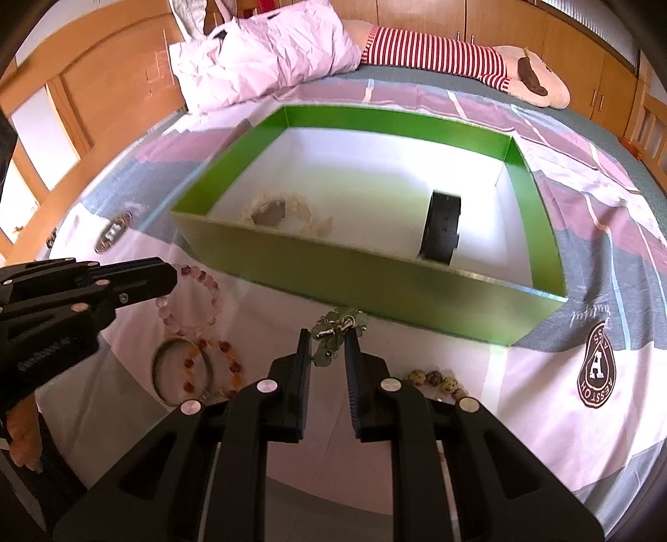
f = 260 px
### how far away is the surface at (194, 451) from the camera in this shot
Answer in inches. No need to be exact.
Approx. 2 inches.

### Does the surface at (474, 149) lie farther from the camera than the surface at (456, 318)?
Yep.

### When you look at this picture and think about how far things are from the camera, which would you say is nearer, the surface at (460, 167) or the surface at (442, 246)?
The surface at (442, 246).

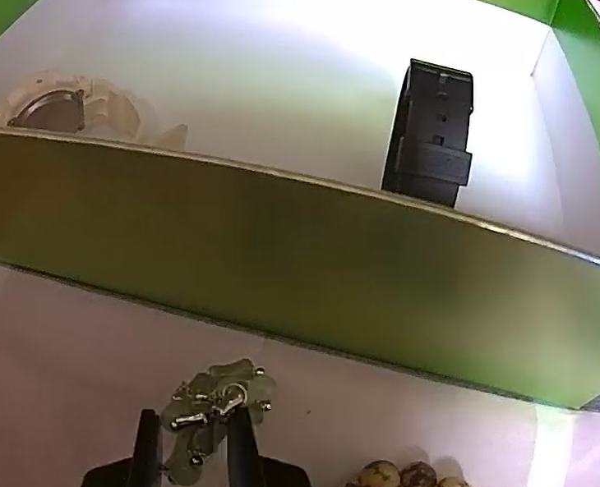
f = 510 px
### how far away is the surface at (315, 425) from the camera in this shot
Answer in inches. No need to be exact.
Approx. 6 inches.

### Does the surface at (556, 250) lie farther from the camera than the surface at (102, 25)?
Nope.

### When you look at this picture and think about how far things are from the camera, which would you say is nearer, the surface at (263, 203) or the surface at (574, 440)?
The surface at (263, 203).

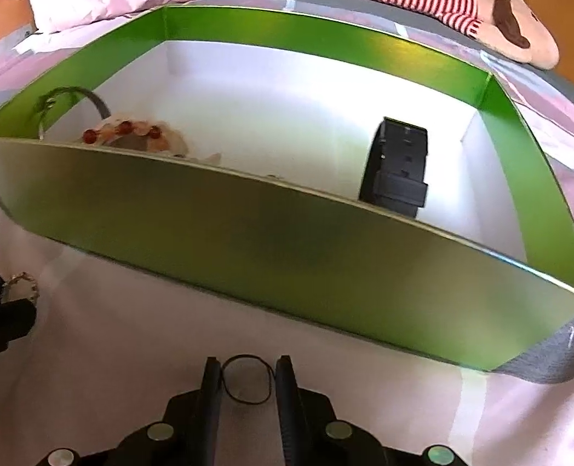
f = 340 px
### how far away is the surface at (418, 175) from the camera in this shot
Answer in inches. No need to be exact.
Approx. 5 inches.

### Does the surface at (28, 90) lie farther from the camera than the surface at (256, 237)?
Yep.

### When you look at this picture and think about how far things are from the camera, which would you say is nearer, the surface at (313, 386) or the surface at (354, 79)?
The surface at (313, 386).

